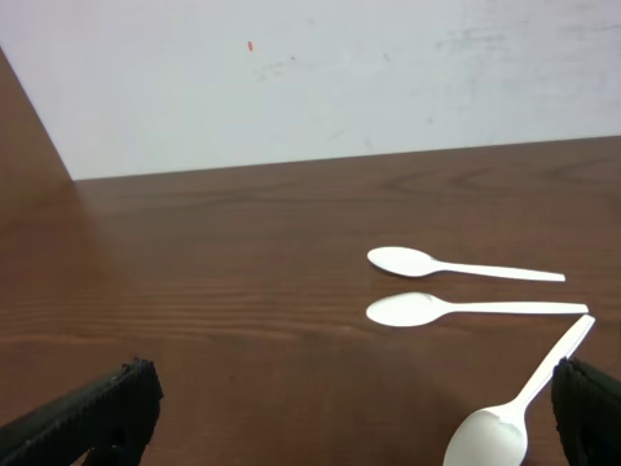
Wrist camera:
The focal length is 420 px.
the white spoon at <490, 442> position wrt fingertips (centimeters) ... 8.1 to the right; 14.1 down; 9.3 forward
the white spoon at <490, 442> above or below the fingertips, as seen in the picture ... below
